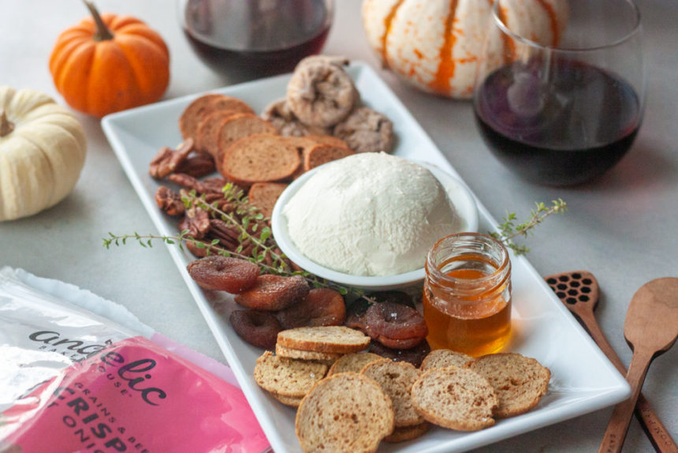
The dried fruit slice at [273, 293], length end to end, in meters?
0.039 m.
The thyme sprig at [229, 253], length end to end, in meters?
0.151 m.
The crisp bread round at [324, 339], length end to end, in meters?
0.046 m.
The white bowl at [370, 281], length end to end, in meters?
0.110 m.
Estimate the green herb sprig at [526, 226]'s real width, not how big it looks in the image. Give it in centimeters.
2.3 cm.
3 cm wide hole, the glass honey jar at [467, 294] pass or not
No.
